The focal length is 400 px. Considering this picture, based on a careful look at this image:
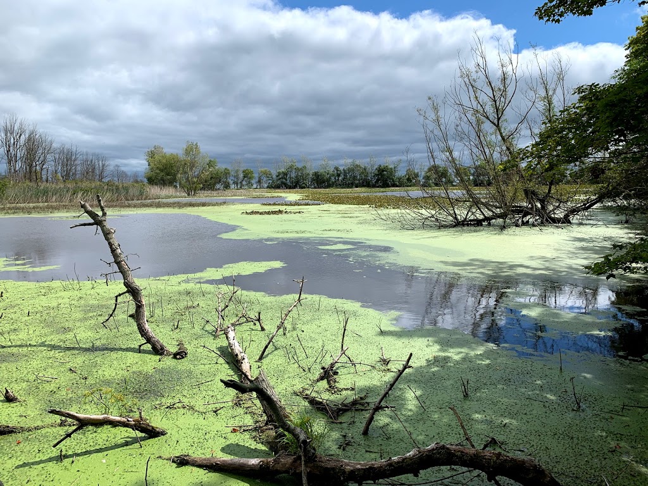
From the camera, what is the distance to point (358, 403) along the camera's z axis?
2461 millimetres

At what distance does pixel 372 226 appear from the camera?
13039 millimetres

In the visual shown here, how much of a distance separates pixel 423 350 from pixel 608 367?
1347 mm

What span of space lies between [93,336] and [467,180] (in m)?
11.1

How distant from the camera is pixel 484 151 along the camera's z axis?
38.0ft

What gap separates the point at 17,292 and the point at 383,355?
517cm

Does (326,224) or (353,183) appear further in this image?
(353,183)

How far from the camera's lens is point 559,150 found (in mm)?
3451

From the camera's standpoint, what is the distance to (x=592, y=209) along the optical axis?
52.7ft

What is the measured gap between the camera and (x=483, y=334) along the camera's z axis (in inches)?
149

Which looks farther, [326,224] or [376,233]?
[326,224]

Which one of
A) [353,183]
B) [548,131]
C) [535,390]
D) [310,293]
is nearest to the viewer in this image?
[535,390]

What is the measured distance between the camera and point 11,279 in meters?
6.38

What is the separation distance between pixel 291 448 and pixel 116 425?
42.7 inches

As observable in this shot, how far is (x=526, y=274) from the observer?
6.16 meters

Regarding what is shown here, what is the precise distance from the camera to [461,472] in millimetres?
1808

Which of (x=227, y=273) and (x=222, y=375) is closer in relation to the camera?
(x=222, y=375)

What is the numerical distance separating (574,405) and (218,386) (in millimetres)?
2307

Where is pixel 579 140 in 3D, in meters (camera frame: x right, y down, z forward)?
(1.99, -0.79, 3.09)

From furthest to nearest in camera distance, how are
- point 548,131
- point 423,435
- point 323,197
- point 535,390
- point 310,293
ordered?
point 323,197, point 310,293, point 548,131, point 535,390, point 423,435

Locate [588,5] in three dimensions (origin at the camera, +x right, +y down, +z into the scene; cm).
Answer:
(244, -219, 366)

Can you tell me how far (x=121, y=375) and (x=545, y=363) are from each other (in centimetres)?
320

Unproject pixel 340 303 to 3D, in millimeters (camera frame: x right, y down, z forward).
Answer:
(198, 741, 4863)
